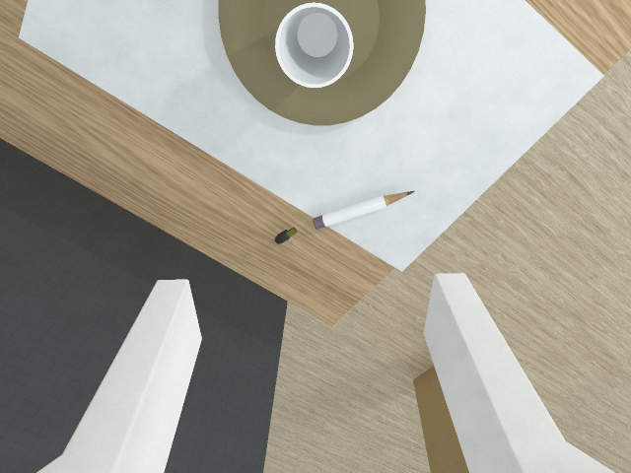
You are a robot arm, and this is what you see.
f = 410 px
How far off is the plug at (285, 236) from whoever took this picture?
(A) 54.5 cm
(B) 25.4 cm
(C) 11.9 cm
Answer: (A) 54.5 cm
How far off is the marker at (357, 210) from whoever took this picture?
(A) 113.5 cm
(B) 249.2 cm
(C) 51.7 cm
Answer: (C) 51.7 cm
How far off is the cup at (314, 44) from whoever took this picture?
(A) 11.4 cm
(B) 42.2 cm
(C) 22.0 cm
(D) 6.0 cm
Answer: (B) 42.2 cm
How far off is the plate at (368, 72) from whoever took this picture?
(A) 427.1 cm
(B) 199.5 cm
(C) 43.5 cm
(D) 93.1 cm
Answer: (C) 43.5 cm
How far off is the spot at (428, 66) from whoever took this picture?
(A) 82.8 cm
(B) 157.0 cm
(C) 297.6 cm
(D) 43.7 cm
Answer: (D) 43.7 cm
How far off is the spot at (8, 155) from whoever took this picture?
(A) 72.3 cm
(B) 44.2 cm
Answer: (A) 72.3 cm
